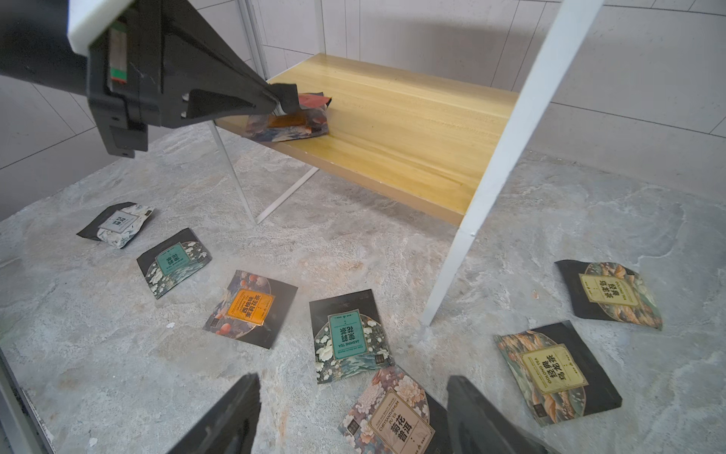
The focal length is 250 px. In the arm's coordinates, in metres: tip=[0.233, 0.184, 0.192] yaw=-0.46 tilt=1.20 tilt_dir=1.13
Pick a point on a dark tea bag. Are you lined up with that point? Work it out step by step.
Dark tea bag: pixel (608, 290)
Where the gripper would land if lowered straight down: (364, 445)
Error right in the image ≈ 0.297 m
Error up in the image ≈ 0.138 m
Image right, in the arm's axes = (cos(yaw), sin(yaw)) = (cos(-0.46), sin(-0.46)) = (0.896, -0.444)
Image up, in the arm's axes = (-sin(yaw), cos(yaw)) = (0.444, 0.896)
Move = error right × image right + error up × image up = 0.297 × (0.896, -0.444) + 0.138 × (0.444, 0.896) = (0.327, -0.008) m
Goal = tip + move = (0.233, 0.184) + (0.327, -0.008) = (0.560, 0.176) m
Length of the move = √(0.327² + (-0.008)²) = 0.327 m
Lined up (within 0.02 m)? 0.327 ≥ 0.02, so no
